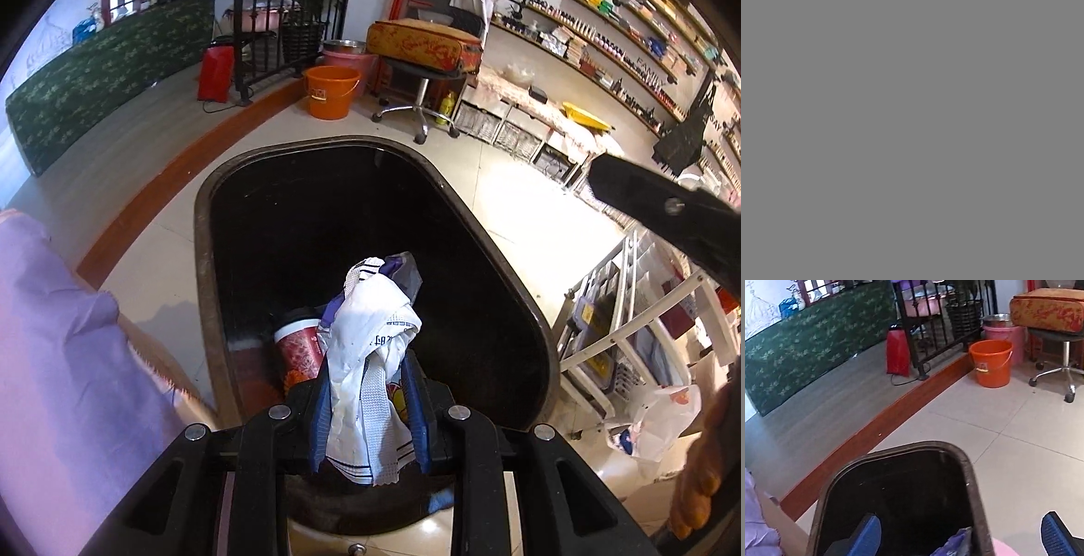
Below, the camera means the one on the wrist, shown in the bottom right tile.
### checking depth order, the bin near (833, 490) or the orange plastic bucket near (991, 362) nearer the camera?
bin

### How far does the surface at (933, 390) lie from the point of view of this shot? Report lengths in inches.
65.0

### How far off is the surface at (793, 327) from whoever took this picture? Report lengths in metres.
2.124

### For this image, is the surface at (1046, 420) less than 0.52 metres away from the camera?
no

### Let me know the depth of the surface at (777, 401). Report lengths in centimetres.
219.6

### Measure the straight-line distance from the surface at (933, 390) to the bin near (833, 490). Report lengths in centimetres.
137.4

